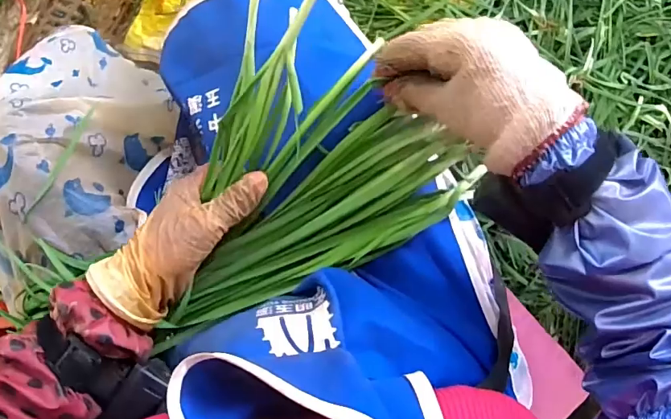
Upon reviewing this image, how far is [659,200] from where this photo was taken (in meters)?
0.27

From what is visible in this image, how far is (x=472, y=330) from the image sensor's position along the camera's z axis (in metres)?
0.36

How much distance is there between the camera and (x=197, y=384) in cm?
21.2

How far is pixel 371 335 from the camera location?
1.032 ft

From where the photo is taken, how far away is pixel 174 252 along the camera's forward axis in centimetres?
31.5

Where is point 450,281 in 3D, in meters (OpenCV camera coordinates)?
(0.094, 0.060, 0.393)

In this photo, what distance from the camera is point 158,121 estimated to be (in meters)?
0.50

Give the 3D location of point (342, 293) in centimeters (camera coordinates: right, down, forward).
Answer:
(0.5, 5.5, 32.3)

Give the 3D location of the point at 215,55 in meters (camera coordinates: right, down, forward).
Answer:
(-0.098, -0.126, 0.384)

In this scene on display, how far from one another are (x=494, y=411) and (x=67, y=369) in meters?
0.27

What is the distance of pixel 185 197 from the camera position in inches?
13.45

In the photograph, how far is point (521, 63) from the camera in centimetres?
28.5

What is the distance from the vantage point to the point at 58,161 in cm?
38.1

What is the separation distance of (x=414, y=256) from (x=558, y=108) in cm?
16.4
